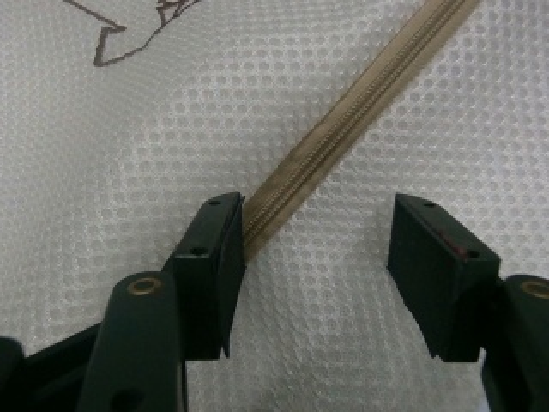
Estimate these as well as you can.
For this image, determine the depth of the surface at (402, 333). (in centimetres) Answer in a sentence. The depth is 9.3 centimeters.
The surface at (162, 215) — depth? (in centimetres) Tell me briefly. Estimated at 10.3 centimeters.
Let me know the depth of the surface at (359, 316). (in centimetres) Tell me briefly. Maybe 9.5 centimeters.
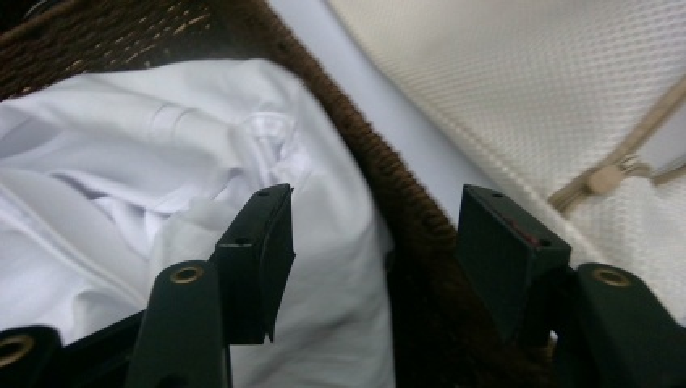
For this image, determine the depth of the surface at (578, 81). (in centimetres) Answer in a sentence. The depth is 18.5 centimeters.
The surface at (584, 181) — depth? (in centimetres) Tell me briefly. Estimated at 17.7 centimeters.
Let me know the depth of the surface at (596, 55). (in centimetres) Tell me briefly. Maybe 18.0 centimeters.
